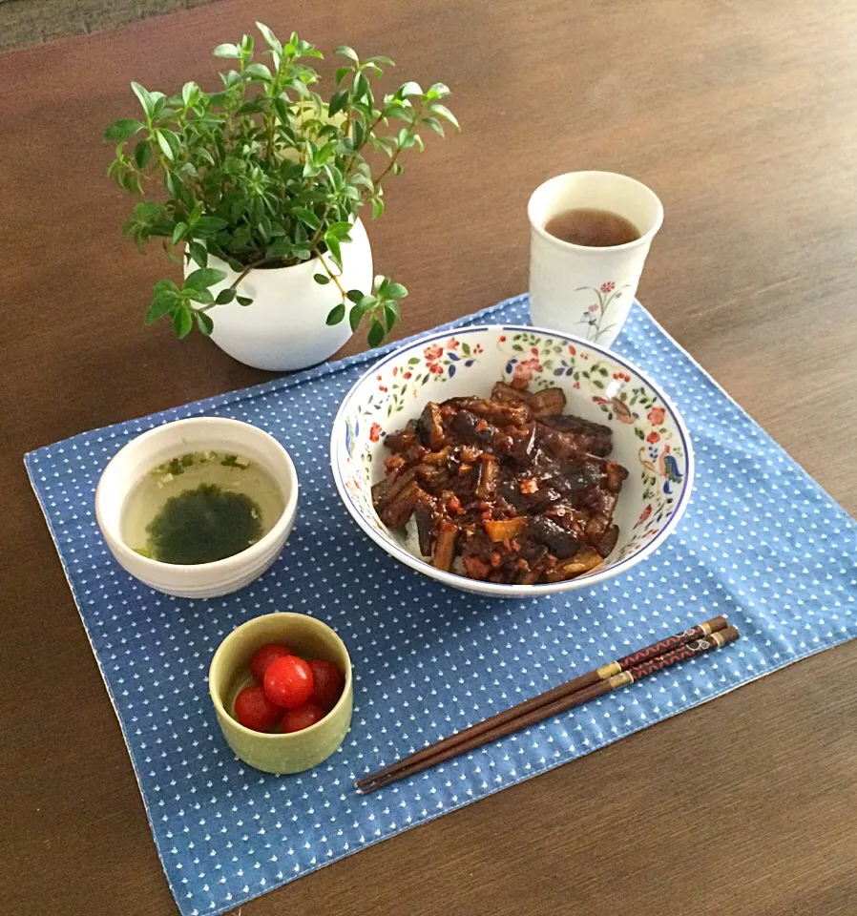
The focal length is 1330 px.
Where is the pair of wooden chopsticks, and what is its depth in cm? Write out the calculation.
Position in the image: (560, 699)
Edge pixels: (357, 788), (735, 628)
Size in pixels = √((735 − 357)² + (788 − 628)²) = 410 px
Real size ≈ 21.8 cm
Depth = focal length × real size / size in pixels = 1330 × 21.8 / 410 = 70.7 cm
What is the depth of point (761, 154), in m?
1.009
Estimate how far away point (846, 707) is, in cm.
70.4
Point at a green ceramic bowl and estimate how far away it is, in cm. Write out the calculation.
Position in the image: (240, 676)
Edge pixels: (269, 614), (290, 772)
Size in pixels = √((290 − 269)² + (772 − 614)²) = 159 px
Real size ≈ 8.1 cm
Depth = focal length × real size / size in pixels = 1330 × 8.1 / 159 = 67.8 cm
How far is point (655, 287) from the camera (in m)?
0.914
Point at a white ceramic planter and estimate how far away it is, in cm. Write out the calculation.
Position in the image: (287, 309)
Edge pixels: (217, 343), (371, 269)
Size in pixels = √((371 − 217)² + (343 − 269)²) = 171 px
Real size ≈ 10.4 cm
Depth = focal length × real size / size in pixels = 1330 × 10.4 / 171 = 80.9 cm
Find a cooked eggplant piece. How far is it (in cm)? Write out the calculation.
Position in the image: (492, 410)
Edge pixels: (445, 401), (529, 418)
Size in pixels = √((529 − 445)² + (418 − 401)²) = 86 px
Real size ≈ 5.1 cm
Depth = focal length × real size / size in pixels = 1330 × 5.1 / 86 = 78.9 cm
